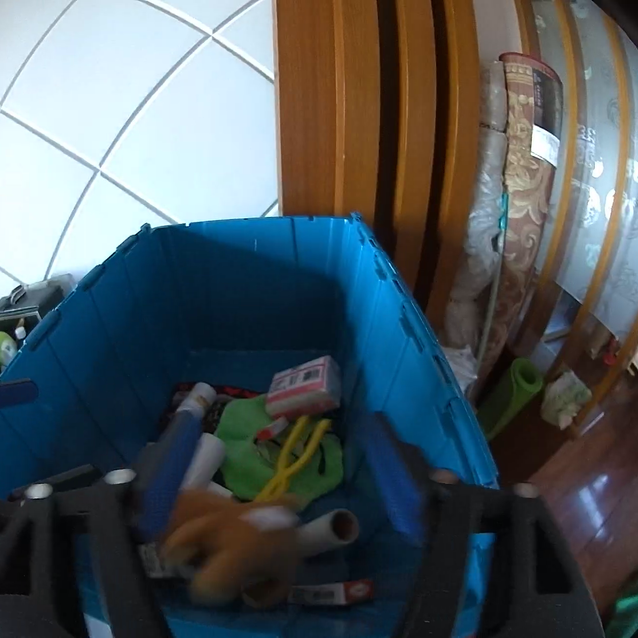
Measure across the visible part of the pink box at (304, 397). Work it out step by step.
Physical size ≈ 8.4 cm
Edges: (294, 367), (311, 415)
Size in pixels = √((311 - 294)² + (415 - 367)²) = 51 px
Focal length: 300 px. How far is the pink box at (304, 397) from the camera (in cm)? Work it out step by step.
Depth = focal length × physical size / size in pixels = 300 × 8.4 / 51 = 49.4 cm
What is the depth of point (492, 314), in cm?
79.3
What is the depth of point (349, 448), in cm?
40.5
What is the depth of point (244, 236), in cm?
51.1
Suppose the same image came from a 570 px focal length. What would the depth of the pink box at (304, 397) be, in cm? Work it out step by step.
Depth = focal length × physical size / size in pixels = 570 × 8.4 / 51 = 93.9 cm
